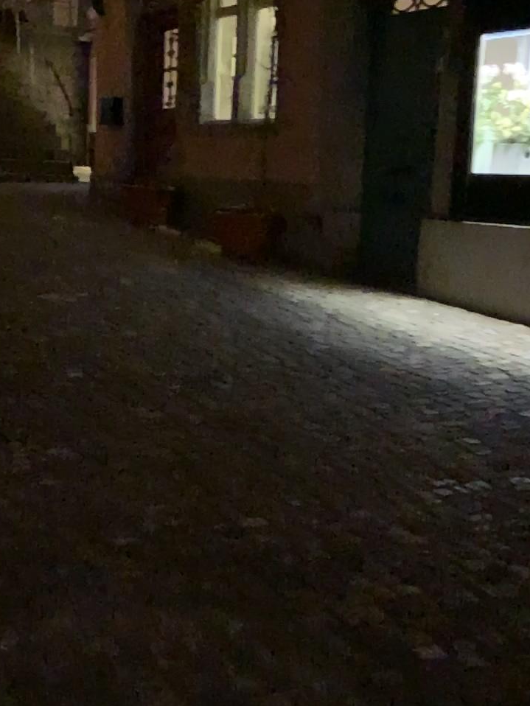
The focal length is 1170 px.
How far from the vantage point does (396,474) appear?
4.31 m

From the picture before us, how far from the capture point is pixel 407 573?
3.46 metres

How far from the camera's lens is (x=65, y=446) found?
175 inches

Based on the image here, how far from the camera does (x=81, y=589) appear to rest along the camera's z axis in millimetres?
3232

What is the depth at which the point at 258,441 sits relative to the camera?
462 centimetres

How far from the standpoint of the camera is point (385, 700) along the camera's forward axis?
2729 mm

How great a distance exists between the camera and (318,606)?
126 inches
